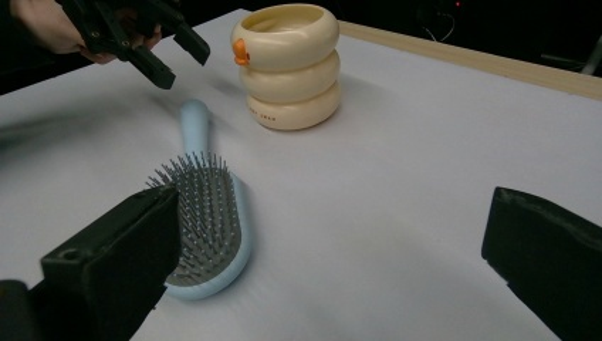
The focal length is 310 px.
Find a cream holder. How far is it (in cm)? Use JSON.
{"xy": [284, 37], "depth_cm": 25.6}
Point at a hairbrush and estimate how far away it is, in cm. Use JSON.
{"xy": [212, 208], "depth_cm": 21.7}
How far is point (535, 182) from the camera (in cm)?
23.5
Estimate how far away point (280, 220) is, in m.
0.238
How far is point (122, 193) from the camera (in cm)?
28.5
